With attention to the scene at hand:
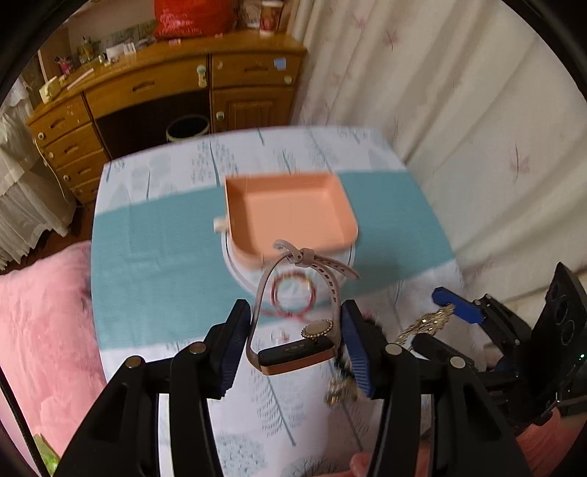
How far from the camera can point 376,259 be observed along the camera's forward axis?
1.151 feet

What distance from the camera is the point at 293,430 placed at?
22.7 cm

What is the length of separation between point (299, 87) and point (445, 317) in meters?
0.917

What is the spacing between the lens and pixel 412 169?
1.558 feet

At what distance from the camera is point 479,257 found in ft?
1.125

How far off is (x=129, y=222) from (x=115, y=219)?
0.110 ft

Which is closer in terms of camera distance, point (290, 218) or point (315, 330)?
point (315, 330)

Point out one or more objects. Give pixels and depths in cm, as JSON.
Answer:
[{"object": "watch", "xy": [294, 354], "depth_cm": 10.9}]

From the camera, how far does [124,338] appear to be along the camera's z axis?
0.752 ft

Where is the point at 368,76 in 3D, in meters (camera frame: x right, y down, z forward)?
(0.198, -0.446, 0.432)

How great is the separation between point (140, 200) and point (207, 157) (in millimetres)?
144

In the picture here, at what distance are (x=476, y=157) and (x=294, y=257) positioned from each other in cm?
39.8

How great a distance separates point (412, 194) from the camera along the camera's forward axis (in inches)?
17.12

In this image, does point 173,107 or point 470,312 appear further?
point 173,107

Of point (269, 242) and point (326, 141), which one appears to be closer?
point (269, 242)

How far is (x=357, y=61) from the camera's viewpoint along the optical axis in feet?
1.343

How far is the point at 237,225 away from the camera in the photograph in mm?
311

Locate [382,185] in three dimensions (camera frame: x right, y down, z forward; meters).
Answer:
(0.184, -0.129, 0.423)
